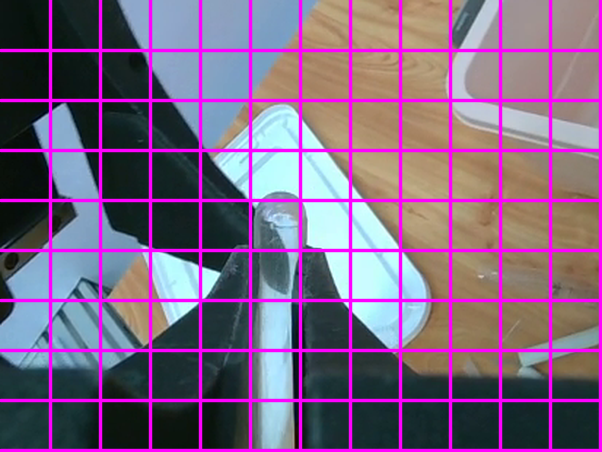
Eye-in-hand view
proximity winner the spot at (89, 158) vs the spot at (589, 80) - The spot at (89, 158)
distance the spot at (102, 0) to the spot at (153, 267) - 19.8 in
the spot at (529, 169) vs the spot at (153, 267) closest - The spot at (529, 169)
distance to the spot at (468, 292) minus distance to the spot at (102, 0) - 11.3 in
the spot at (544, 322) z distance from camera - 16.7 in
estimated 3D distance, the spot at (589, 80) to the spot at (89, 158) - 15.3 in
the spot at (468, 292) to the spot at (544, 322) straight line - 2.3 in
